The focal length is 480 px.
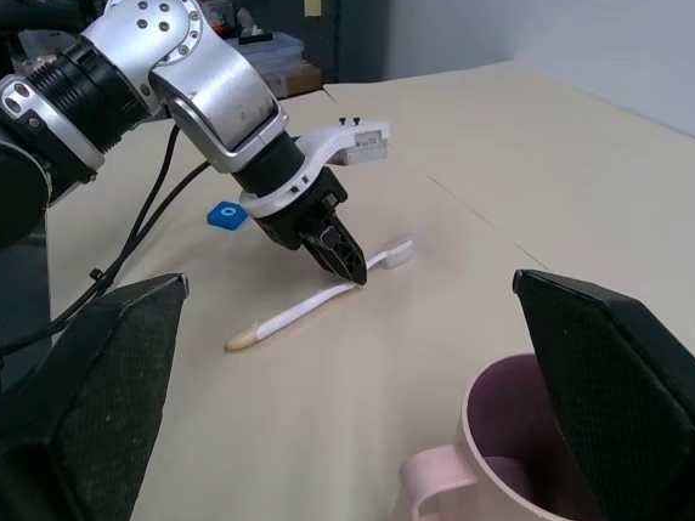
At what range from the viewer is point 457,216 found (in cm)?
48.3

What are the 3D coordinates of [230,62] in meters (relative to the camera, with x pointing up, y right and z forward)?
(0.115, -0.068, 0.275)

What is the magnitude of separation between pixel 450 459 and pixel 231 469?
5.48 inches

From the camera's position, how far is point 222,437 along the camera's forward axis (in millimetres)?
291

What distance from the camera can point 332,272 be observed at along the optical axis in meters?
0.407

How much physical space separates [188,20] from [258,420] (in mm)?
242

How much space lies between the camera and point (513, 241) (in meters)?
0.450

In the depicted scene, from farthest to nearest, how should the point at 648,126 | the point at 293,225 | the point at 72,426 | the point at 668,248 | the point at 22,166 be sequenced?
the point at 648,126
the point at 668,248
the point at 293,225
the point at 22,166
the point at 72,426

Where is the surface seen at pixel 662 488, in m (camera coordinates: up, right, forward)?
(-0.029, 0.041, 0.062)

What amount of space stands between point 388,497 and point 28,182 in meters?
0.255

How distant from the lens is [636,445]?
0.066m

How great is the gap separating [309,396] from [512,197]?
32.2cm

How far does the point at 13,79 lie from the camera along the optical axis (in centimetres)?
24.5

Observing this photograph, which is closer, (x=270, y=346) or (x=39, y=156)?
(x=39, y=156)

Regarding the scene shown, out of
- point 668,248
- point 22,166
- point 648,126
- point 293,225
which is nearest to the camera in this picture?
point 22,166

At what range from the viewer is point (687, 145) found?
0.614m

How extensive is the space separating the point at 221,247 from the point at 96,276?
10.8 cm

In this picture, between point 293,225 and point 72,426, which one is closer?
point 72,426

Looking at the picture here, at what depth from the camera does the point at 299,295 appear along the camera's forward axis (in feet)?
1.276

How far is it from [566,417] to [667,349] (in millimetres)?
23

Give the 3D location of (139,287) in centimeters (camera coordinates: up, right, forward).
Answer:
(-0.5, -3.9, 8.9)

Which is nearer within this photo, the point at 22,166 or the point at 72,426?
the point at 72,426

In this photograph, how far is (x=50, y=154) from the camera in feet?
0.840
